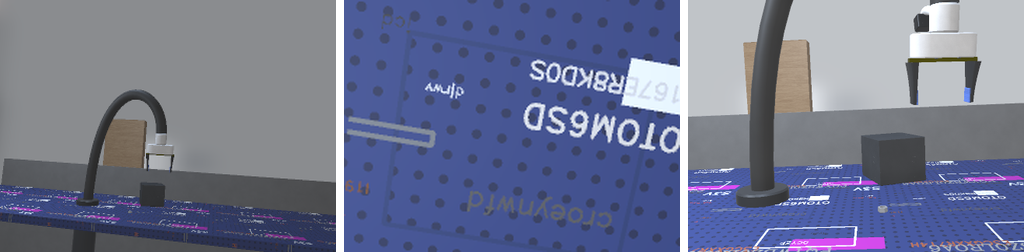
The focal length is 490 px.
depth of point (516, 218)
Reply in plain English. Point (516, 218) sits about 11.2 inches away.
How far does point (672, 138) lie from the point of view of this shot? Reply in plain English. 11.1 inches or so.
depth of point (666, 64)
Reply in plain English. 10.9 inches from the camera.
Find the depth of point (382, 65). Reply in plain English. Roughly 10.6 inches.
